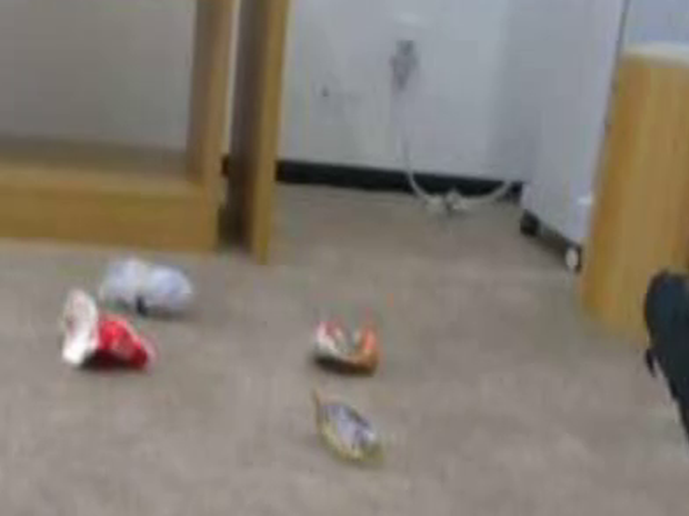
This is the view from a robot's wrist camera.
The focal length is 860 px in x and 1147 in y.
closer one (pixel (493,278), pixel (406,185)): pixel (493,278)
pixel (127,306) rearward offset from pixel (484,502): 0.3 m
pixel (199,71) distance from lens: 1.8 m
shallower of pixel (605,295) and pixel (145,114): pixel (605,295)
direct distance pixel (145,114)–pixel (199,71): 0.4 m
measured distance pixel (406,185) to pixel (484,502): 1.4 m
